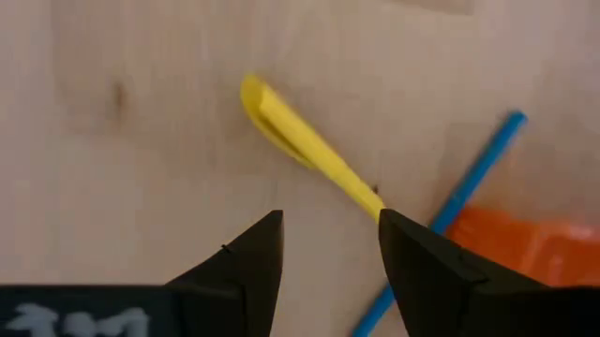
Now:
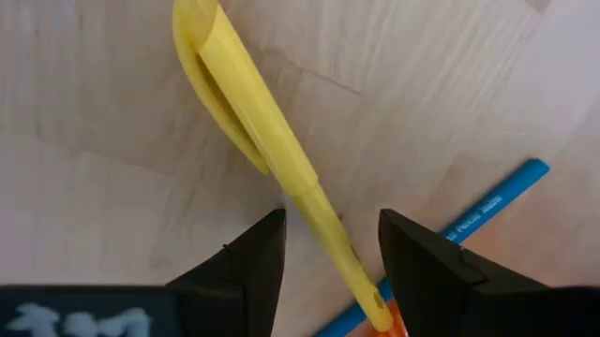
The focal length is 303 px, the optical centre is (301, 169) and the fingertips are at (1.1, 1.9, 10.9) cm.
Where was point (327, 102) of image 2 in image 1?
[344, 107]
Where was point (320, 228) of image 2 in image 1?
[355, 202]
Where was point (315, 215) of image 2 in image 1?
[348, 192]
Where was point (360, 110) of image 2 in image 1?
[366, 105]
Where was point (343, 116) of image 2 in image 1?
[357, 113]
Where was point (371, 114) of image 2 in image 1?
[374, 106]
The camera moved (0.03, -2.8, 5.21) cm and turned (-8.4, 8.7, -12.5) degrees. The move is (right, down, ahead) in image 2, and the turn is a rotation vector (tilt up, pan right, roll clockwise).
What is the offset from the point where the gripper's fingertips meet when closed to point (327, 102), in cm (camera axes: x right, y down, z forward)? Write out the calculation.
Match in image 1: (344, 107)
Lens distortion: small
Without the rotation = (344, 107) rotated by (8.4, -8.7, 12.5) degrees = (316, 67)
Parallax in y = 67 - 102 = -35 px
Pixels from centre = 67 - 169 = -102 px
Depth = (focal length * move down - pixels from centre * move ahead) / parallax = (303 * (-2.8) - (-102) * 5.21) / (-35) = (-848.4 - (-531.42)) / (-35) = -316.98 / (-35) = 9.1 cm
Right of the camera = (x - centre x) * depth / focal length = (327 - 301) * 9.1 / 303 = 0.8 cm
Down from the camera = (y - centre y) * depth / focal length = (102 - 169) * 9.1 / 303 = -2.0 cm
Offset = (right, down, depth) - fingertips = (0.8, -2.0, 9.1) - (1.1, 1.9, 10.9) = (-0.3, -3.9, -1.8) cm
Between the fingers? no
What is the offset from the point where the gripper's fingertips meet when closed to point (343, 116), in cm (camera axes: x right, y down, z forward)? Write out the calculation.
Match in image 1: (357, 113)
Lens distortion: small
Without the rotation = (357, 113) rotated by (8.4, -8.7, 12.5) degrees = (328, 76)
Parallax in y = 76 - 116 = -40 px
Pixels from centre = 76 - 169 = -93 px
Depth = (focal length * move down - pixels from centre * move ahead) / parallax = (303 * (-2.8) - (-93) * 5.21) / (-40) = (-848.4 - (-484.53)) / (-40) = -363.87 / (-40) = 9.1 cm
Right of the camera = (x - centre x) * depth / focal length = (343 - 301) * 9.1 / 303 = 1.3 cm
Down from the camera = (y - centre y) * depth / focal length = (116 - 169) * 9.1 / 303 = -1.6 cm
Offset = (right, down, depth) - fingertips = (1.3, -1.6, 9.1) - (1.1, 1.9, 10.9) = (0.2, -3.5, -1.8) cm
Between the fingers? no
